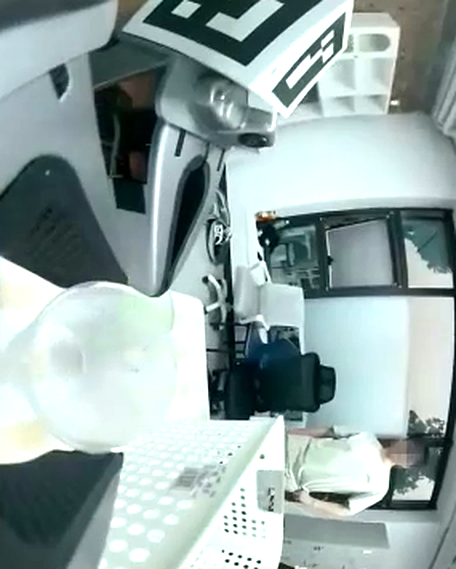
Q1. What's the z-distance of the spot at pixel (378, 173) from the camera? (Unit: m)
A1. roughly 2.37 m

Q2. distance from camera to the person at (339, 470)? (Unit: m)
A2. roughly 1.01 m

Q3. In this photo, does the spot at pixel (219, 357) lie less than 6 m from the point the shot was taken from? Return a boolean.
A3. true

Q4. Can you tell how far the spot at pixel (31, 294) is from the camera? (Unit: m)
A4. roughly 0.22 m

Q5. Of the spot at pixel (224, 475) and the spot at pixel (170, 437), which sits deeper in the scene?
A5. the spot at pixel (170, 437)

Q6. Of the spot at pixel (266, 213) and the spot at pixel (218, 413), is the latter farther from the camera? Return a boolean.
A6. false

